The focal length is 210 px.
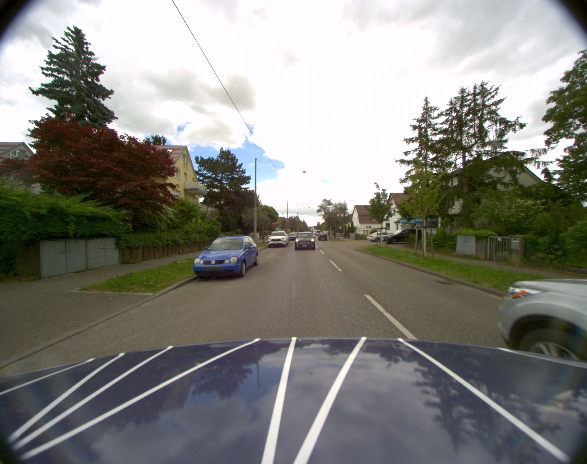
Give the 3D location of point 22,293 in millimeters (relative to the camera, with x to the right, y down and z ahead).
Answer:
(-7394, 1587, 5590)

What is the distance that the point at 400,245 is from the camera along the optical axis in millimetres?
22267

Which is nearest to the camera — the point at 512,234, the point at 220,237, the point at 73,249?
the point at 73,249

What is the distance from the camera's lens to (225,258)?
701 cm

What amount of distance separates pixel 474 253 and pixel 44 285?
1772 cm

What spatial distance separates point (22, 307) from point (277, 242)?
1696 cm

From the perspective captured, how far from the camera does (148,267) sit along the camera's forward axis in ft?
32.0

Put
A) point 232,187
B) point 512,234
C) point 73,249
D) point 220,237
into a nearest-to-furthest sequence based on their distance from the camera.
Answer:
1. point 73,249
2. point 512,234
3. point 220,237
4. point 232,187

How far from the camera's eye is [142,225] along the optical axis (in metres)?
14.2

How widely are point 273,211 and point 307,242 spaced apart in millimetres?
36727

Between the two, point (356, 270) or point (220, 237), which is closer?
point (356, 270)

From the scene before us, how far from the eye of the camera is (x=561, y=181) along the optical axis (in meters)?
19.1

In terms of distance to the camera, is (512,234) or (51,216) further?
(512,234)

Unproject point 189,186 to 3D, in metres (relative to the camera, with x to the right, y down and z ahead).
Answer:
(-13.69, -6.18, 26.88)

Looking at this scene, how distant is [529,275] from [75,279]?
16.0 m

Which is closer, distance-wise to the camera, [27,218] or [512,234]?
[27,218]

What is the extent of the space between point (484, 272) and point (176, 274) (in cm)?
1139

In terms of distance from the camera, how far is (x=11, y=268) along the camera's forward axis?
21.2 ft

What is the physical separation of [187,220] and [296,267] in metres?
13.4

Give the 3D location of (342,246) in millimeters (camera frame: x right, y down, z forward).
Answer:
(5505, 1442, 23731)

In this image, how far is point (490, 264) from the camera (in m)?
10.2

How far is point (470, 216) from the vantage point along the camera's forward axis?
1819cm

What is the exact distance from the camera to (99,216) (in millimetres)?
7508
